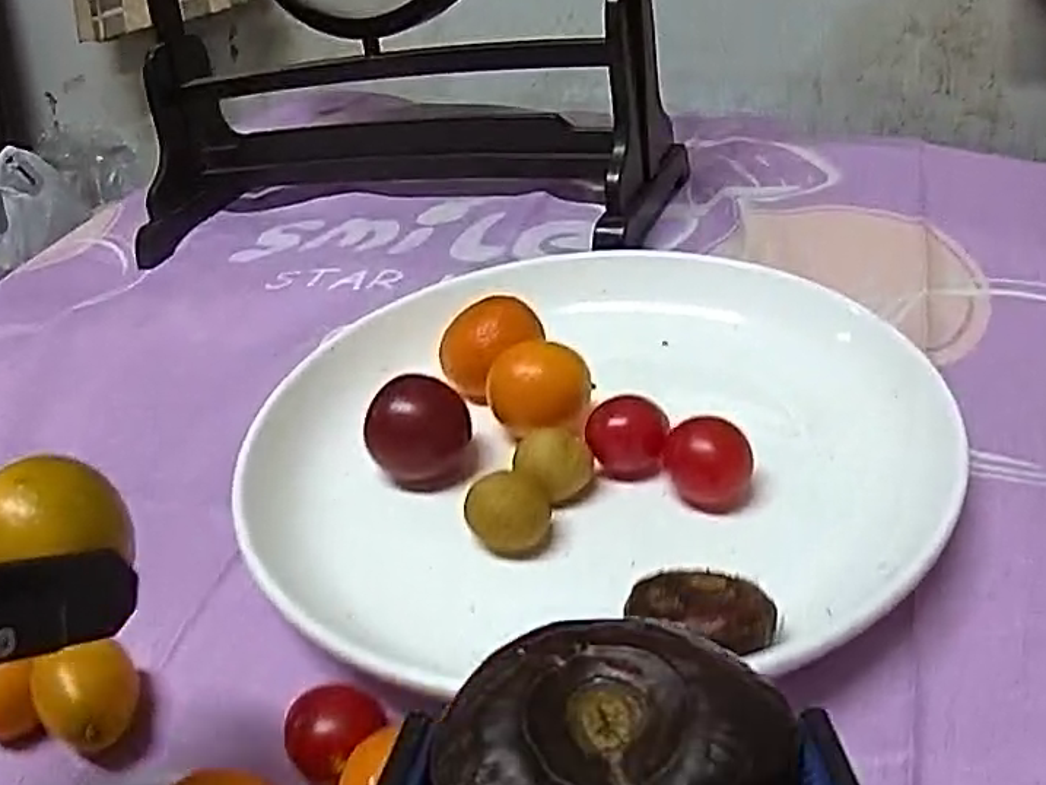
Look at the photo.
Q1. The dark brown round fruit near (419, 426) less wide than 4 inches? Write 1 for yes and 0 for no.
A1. 1

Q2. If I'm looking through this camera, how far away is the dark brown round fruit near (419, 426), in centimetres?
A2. Approx. 30.6 centimetres.

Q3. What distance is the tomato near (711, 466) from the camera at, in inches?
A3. Approx. 11.6 inches.

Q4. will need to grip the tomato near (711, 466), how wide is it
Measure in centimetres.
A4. Approx. 3.0 centimetres.

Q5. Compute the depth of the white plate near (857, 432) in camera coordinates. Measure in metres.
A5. Approx. 0.325 metres.

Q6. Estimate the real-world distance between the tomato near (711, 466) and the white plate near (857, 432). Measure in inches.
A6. Approx. 2.6 inches.

